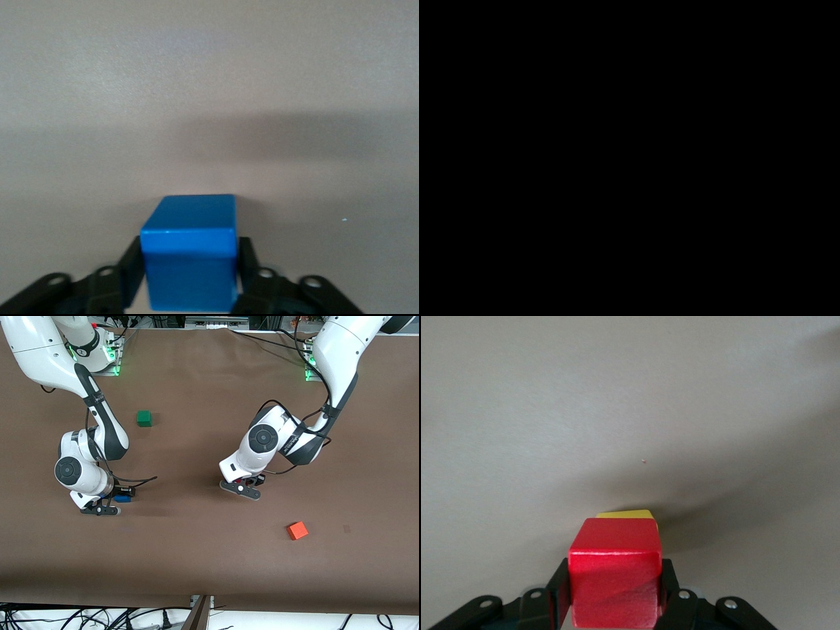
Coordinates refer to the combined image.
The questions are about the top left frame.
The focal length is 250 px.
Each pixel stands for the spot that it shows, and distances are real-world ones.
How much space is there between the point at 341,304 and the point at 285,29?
0.459ft

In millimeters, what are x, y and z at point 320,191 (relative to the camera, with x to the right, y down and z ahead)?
(72, 22, 166)

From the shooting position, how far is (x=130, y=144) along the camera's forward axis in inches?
6.57

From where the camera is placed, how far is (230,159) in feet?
0.541

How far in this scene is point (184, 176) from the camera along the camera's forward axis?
16.9cm

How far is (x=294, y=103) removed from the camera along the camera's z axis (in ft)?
0.509

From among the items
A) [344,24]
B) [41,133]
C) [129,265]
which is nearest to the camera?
[129,265]

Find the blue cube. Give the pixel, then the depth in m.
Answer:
[190, 258], 0.128 m

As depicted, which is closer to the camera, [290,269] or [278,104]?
[278,104]

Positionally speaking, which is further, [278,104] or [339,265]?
[339,265]

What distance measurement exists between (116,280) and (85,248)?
94mm

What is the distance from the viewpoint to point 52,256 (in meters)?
0.189

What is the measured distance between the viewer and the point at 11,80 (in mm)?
163

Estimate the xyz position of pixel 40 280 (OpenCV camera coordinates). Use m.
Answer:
(-0.072, 0.052, 0.106)

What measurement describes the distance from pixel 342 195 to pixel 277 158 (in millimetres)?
50

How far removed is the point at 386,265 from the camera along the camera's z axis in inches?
6.84

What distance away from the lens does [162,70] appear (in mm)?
156

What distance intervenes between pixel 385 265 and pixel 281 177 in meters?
0.098
